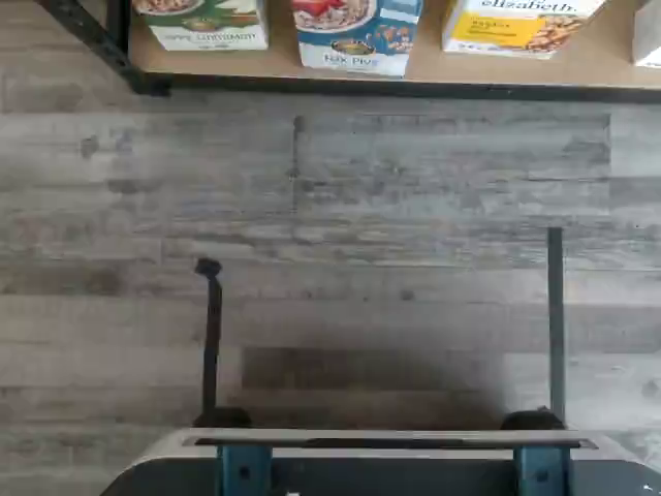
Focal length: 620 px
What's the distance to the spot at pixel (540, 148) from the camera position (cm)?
About 85.1 cm
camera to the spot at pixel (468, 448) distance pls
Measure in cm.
About 58.1 cm
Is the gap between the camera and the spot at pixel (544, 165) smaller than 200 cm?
Yes
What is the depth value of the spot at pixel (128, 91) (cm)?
About 86.2 cm
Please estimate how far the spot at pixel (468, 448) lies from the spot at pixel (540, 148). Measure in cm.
About 45.1 cm
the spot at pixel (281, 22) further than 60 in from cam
No
